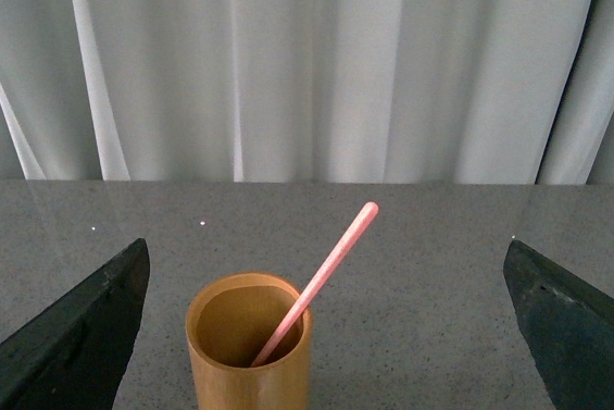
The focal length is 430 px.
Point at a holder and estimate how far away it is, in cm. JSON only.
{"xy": [251, 350], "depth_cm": 32.9}
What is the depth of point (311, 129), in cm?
64.5
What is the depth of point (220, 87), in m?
0.620
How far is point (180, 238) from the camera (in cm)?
55.2
